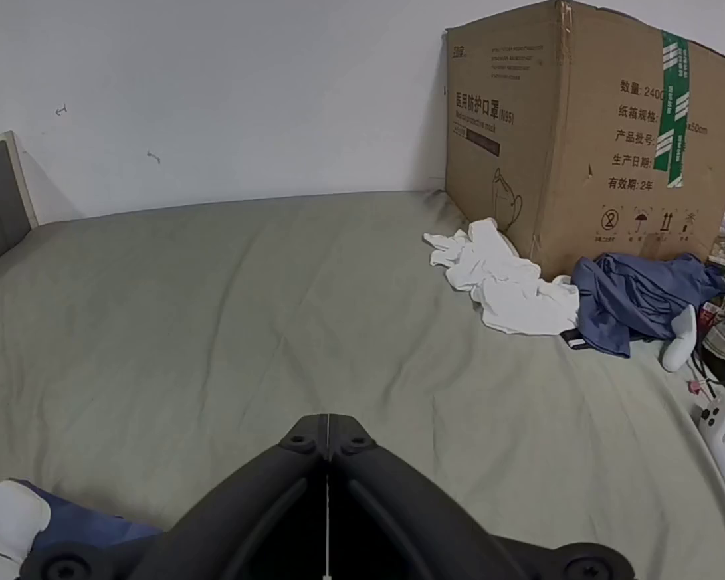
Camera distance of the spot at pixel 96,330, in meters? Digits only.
0.543
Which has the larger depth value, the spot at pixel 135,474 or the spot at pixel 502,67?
spot at pixel 502,67
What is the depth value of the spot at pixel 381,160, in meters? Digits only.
1.119
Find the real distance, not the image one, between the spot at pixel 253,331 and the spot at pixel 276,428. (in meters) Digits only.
0.189
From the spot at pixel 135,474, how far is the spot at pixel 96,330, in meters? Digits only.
0.325
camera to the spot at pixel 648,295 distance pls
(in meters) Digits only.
0.554
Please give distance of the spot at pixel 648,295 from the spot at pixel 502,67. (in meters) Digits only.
0.513
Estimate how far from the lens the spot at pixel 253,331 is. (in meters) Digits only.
0.555
